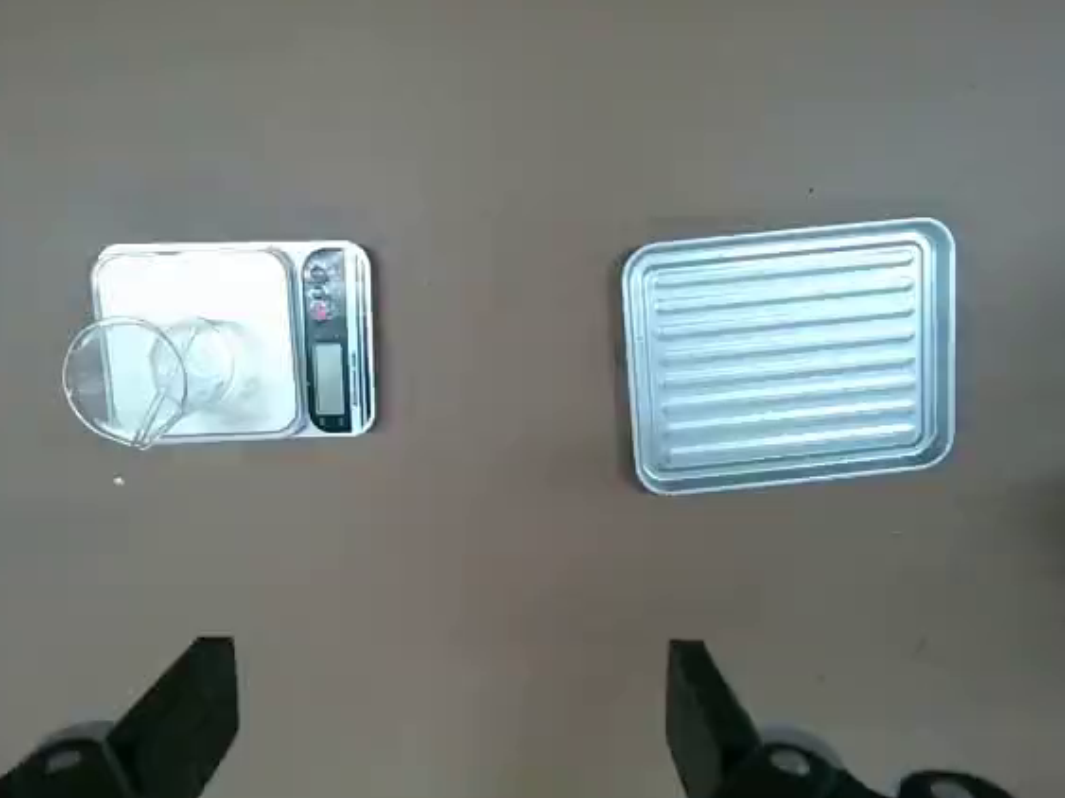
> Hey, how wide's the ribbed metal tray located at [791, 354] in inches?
Just about 10.1 inches.
